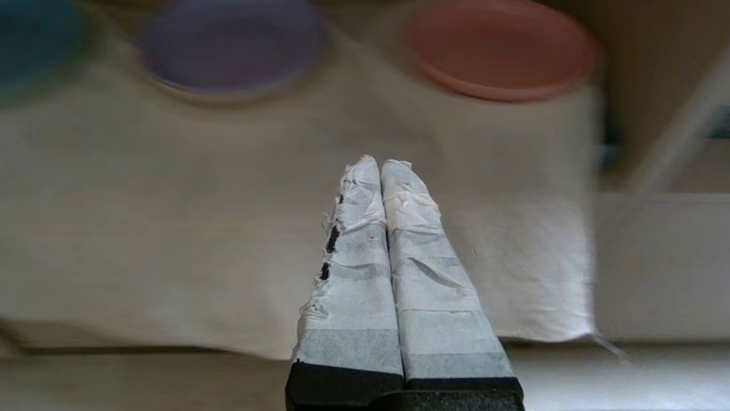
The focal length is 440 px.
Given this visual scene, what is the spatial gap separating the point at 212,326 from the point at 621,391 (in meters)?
0.650

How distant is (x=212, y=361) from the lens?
0.715m

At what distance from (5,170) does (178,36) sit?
220mm

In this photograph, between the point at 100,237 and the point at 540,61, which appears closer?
the point at 100,237

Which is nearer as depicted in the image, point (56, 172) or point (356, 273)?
point (356, 273)

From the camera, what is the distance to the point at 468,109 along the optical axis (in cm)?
42.9

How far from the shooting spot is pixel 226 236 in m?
0.400

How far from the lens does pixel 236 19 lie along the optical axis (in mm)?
515

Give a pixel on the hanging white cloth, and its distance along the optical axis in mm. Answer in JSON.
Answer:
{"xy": [179, 224], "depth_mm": 391}

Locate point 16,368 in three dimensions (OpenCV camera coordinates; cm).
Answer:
(-55.3, 25.8, 66.4)

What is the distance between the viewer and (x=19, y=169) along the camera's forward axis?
1.242 ft

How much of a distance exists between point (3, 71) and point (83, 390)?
0.495 metres

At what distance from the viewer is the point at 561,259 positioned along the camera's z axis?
46.8cm

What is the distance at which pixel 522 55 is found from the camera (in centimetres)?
50.6

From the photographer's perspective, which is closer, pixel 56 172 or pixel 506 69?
pixel 56 172

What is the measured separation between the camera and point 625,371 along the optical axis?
73.0 cm

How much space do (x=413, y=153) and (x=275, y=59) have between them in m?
0.183

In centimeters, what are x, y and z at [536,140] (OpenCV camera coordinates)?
(16.7, -6.4, 43.5)
